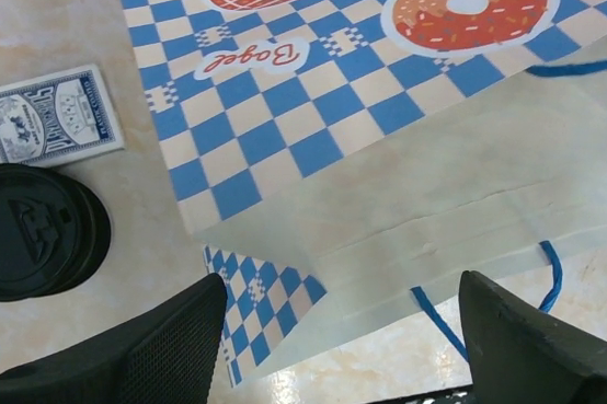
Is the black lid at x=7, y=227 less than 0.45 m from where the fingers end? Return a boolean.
true
